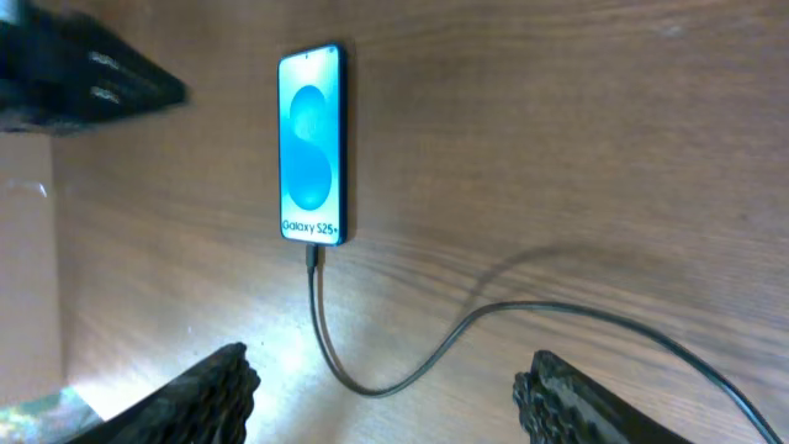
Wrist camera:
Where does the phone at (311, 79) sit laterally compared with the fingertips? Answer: 6.8 cm left or so.
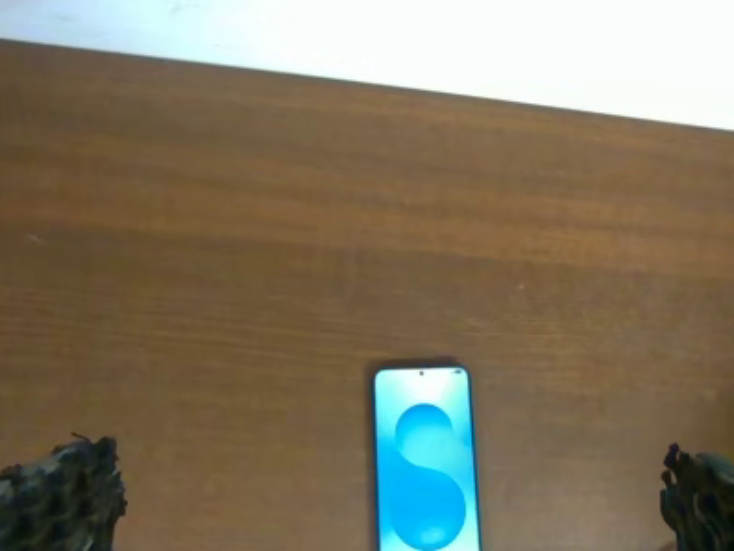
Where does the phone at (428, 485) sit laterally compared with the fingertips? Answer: 1.6 cm right or so.
